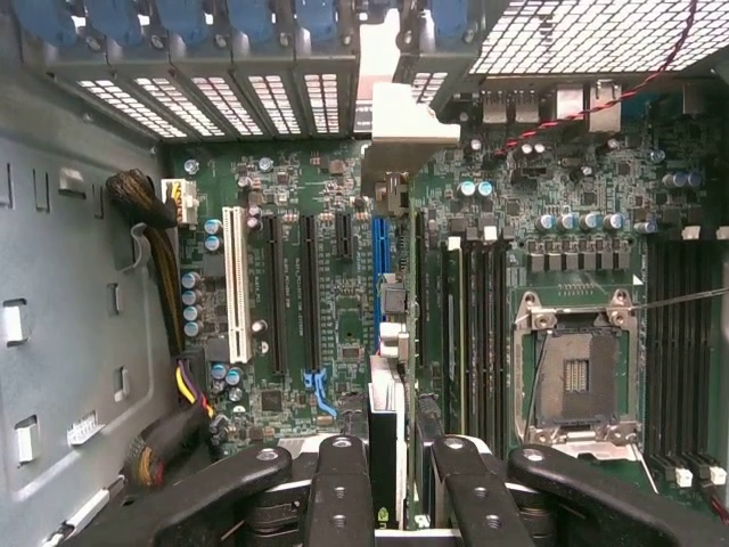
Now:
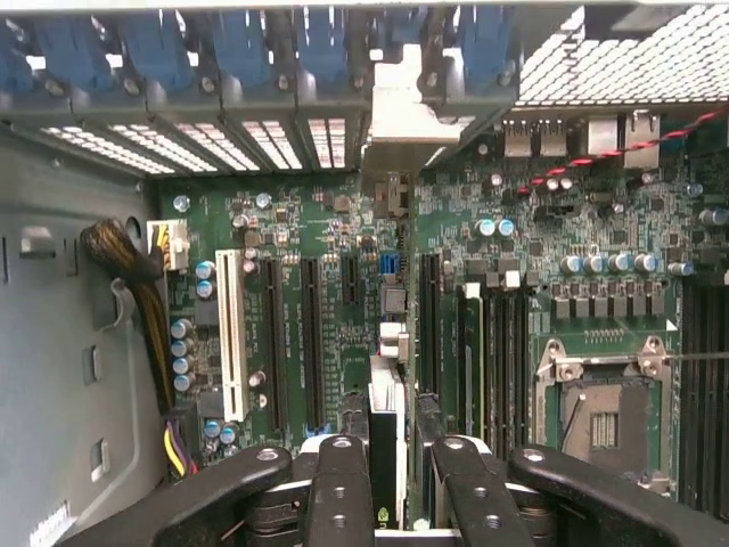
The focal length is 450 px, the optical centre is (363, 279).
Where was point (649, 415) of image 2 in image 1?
[618, 362]
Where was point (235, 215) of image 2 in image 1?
[240, 177]
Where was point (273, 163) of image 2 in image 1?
[274, 125]
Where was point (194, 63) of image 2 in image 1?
[209, 21]
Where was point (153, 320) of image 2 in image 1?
[166, 270]
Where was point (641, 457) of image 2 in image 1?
[610, 401]
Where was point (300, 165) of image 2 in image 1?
[298, 127]
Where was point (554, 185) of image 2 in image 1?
[528, 149]
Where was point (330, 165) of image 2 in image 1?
[325, 126]
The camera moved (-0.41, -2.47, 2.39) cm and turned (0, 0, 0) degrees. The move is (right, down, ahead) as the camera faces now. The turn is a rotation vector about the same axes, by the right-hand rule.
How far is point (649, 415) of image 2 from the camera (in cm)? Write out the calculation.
Same point in image 1: (618, 362)
Lens distortion: small
Without the rotation = (618, 362) rotated by (0, 0, 0) degrees = (618, 362)
Parallax in y = 362 - 415 = -53 px
Pixels from centre = 362 - 279 = 83 px
Depth = (focal length · move down - pixels from centre · move ahead) / parallax = (450 · (-2.47) - 83 · 2.39) / (-53) = (-1111.5 - 198.37) / (-53) = -1309.87 / (-53) = 24.7 cm
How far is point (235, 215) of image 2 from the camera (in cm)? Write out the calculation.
Same point in image 1: (240, 177)
Lens distortion: small
Without the rotation = (240, 177) rotated by (0, 0, 0) degrees = (240, 177)
Parallax in y = 177 - 215 = -38 px
Pixels from centre = 177 - 279 = -102 px
Depth = (focal length · move down - pixels from centre · move ahead) / parallax = (450 · (-2.47) - (-102) · 2.39) / (-38) = (-1111.5 - (-243.78)) / (-38) = -867.72 / (-38) = 22.8 cm
